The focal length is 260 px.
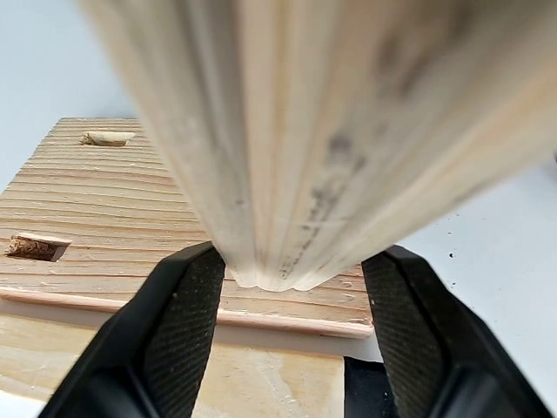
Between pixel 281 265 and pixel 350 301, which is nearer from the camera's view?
pixel 281 265

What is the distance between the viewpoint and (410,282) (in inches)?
2.55

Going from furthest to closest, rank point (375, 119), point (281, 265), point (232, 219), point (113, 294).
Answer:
point (113, 294)
point (281, 265)
point (232, 219)
point (375, 119)

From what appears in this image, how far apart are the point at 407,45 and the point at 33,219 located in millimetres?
190

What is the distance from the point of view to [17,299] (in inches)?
5.03

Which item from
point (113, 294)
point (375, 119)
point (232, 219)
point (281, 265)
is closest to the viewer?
point (375, 119)

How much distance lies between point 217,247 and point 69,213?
4.60 inches

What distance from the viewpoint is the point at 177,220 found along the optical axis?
13.9 cm

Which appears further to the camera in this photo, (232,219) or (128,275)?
(128,275)

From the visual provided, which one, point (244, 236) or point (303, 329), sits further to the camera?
point (303, 329)

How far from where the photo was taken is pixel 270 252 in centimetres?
7.6

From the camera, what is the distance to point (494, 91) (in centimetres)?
3.5

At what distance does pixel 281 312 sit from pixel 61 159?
0.171 meters

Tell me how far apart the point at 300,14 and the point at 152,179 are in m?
0.149

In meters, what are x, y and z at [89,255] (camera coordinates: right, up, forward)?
(-0.099, -0.014, 0.132)

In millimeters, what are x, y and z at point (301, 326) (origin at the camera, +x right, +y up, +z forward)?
(7, -46, 123)

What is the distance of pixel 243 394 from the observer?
10.7cm

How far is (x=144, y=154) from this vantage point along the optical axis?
0.168 m

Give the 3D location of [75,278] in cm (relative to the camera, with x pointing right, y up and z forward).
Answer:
(-10.1, -2.4, 12.6)

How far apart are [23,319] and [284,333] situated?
0.403 ft

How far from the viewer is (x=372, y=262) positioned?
83mm

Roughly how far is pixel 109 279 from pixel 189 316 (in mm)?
82

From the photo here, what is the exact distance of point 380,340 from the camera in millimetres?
78
